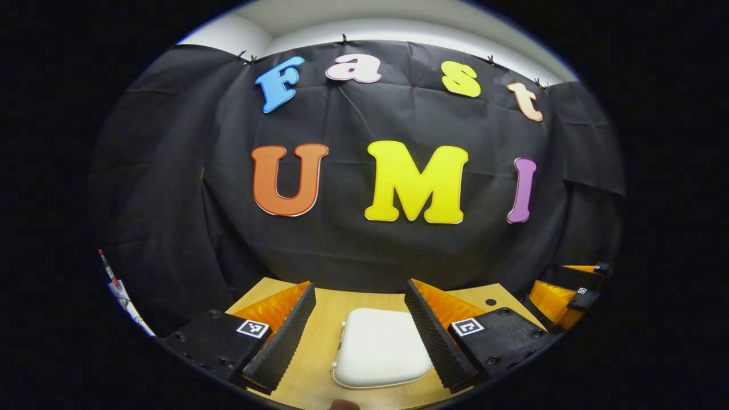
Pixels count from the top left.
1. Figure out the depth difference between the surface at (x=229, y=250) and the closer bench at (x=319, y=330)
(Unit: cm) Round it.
About 26cm
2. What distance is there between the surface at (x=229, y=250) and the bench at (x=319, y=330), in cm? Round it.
About 58cm
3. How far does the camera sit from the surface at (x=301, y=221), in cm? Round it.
About 62cm
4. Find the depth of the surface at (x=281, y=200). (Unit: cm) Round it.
About 61cm
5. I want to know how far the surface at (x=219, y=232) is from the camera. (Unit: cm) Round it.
About 60cm
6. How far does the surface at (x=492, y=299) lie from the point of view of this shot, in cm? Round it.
About 49cm
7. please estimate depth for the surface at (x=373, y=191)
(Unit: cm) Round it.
About 59cm
